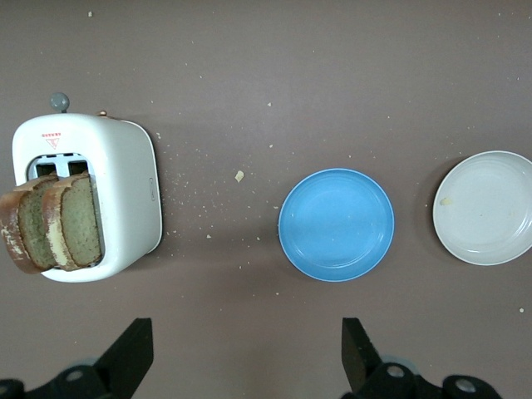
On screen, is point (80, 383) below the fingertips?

Yes.

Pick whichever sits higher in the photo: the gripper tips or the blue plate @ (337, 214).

The blue plate @ (337, 214) is higher in the photo.

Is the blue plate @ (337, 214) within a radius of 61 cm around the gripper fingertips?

Yes

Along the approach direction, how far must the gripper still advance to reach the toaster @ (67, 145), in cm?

Looks like 24.9 cm.

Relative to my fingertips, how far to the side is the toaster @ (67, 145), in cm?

24.3 cm left, more or less.

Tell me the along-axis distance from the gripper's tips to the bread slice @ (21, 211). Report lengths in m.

Approx. 0.187 m.

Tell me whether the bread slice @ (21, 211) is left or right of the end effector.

I'd say left.

